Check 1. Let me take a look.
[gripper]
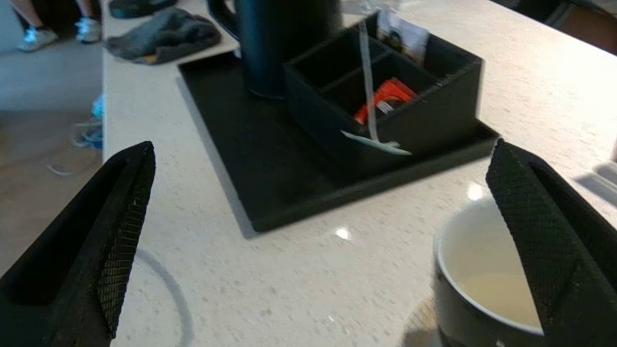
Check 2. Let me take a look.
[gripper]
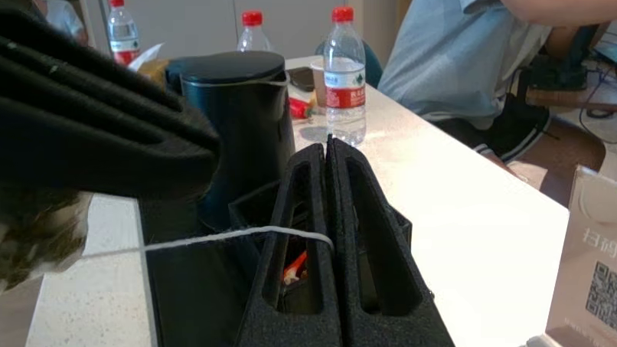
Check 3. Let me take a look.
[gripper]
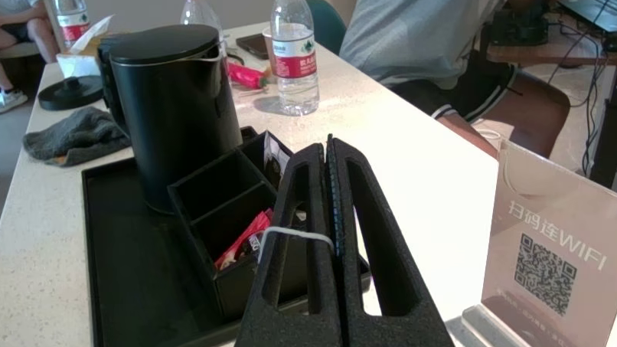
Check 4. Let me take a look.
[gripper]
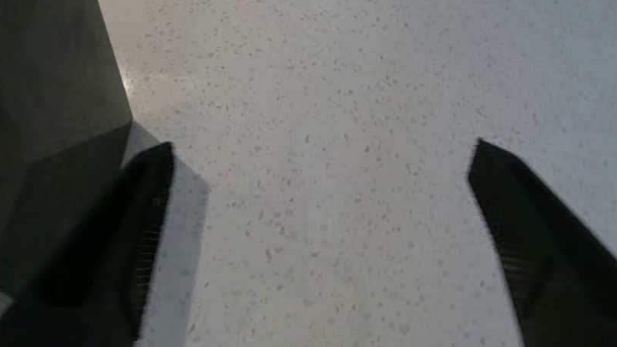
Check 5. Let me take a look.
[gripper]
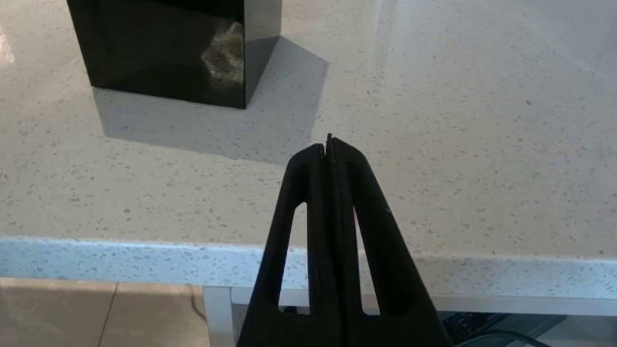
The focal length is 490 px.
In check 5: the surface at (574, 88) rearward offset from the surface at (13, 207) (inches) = 5
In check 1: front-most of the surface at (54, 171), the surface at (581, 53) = surface at (581, 53)
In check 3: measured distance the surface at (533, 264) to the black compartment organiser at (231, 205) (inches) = 10
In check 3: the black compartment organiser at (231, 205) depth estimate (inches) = 18
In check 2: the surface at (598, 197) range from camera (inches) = 13
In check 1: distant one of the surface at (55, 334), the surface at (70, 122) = surface at (70, 122)
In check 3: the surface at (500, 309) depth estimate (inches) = 15
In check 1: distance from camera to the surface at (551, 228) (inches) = 4
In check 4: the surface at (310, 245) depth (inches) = 11
